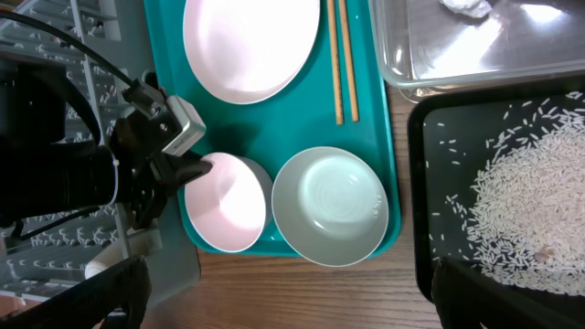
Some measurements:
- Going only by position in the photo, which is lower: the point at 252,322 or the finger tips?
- the point at 252,322
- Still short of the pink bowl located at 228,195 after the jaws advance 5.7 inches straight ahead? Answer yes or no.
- yes
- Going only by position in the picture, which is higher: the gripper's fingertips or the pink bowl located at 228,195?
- the pink bowl located at 228,195
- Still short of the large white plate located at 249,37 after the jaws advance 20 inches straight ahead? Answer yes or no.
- no
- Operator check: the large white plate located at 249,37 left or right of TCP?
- left
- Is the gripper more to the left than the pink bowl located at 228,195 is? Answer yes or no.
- no
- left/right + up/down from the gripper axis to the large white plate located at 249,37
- 2.0 inches to the left / 2.4 inches up
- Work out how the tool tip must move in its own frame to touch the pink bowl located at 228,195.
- 3.2 inches to the left / 5.1 inches down / 10.5 inches forward
